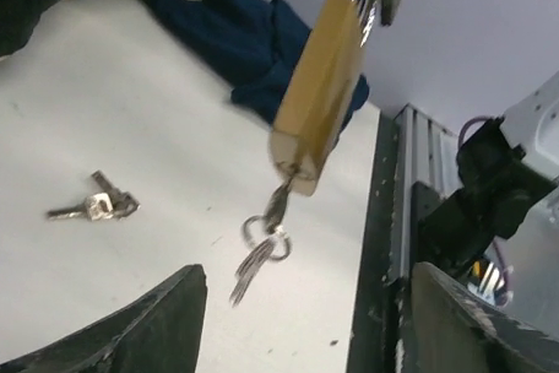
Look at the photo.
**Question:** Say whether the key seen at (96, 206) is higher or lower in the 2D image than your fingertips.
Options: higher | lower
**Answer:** higher

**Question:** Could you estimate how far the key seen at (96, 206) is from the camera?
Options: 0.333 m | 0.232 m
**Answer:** 0.333 m

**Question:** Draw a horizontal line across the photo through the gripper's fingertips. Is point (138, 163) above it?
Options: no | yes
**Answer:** yes

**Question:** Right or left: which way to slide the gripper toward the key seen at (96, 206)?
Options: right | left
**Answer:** left

